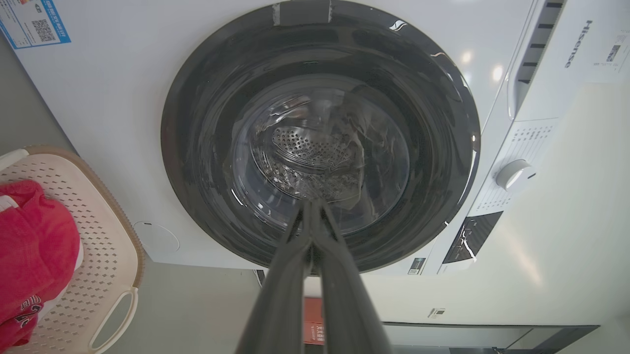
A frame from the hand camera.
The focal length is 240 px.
To grasp the white dial, the gripper must open about 5.4 centimeters.
